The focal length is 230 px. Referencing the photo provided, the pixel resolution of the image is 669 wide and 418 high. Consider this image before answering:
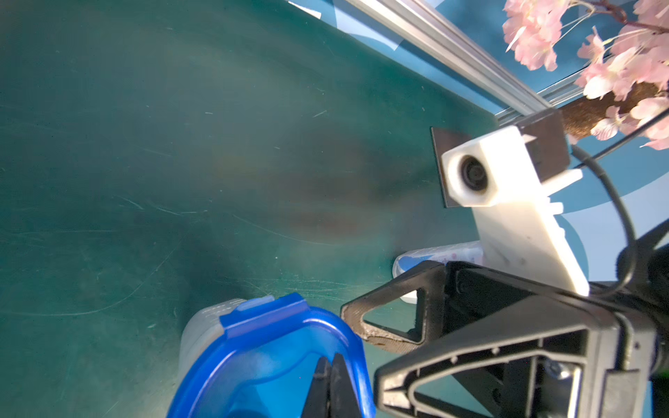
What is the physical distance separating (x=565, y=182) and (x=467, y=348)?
0.276 feet

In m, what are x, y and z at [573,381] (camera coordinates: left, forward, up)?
(-0.084, 0.080, -0.050)

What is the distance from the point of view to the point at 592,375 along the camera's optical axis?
0.260 feet

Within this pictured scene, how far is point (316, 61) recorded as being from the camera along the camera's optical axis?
296 mm

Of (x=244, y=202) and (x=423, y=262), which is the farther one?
(x=244, y=202)

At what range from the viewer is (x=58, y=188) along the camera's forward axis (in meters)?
0.164

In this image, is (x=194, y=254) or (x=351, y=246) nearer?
(x=194, y=254)

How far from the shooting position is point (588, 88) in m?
0.256

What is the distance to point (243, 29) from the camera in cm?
25.0

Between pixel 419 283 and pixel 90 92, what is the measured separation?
0.274m

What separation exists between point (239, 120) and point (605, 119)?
1.371ft

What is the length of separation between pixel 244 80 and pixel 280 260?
179 mm

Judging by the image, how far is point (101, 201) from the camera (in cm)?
17.5

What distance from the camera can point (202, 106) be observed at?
0.220 meters

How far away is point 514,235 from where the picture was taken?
0.355 ft

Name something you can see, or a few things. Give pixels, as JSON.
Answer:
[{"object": "blue four-tabbed lid", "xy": [267, 358]}]

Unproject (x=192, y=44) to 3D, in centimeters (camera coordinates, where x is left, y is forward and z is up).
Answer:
(12.9, 22.2, 16.1)

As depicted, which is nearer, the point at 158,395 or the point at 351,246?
the point at 158,395
